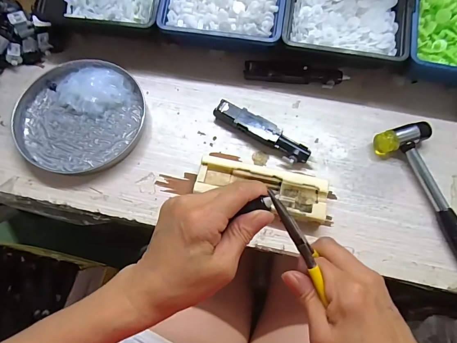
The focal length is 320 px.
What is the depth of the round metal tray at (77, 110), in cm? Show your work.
Endpoints: (10, 118), (144, 118)
True size ~ 15.7 cm
Size in the image = 144 - 10 = 134 px
Depth = focal length * true size / size in the image = 320 * 15.7 / 134 = 37.5 cm
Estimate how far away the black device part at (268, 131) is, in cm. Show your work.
Endpoints: (218, 105), (308, 157)
True size ~ 12.1 cm
Size in the image = sqrt((308 - 218)**2 + (157 - 105)**2) = 104 px
Depth = focal length * true size / size in the image = 320 * 12.1 / 104 = 37.2 cm
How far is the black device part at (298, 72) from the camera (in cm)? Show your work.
Endpoints: (244, 68), (343, 77)
True size ~ 12.1 cm
Size in the image = sqrt((343 - 244)**2 + (77 - 68)**2) = 99 px
Depth = focal length * true size / size in the image = 320 * 12.1 / 99 = 39.1 cm
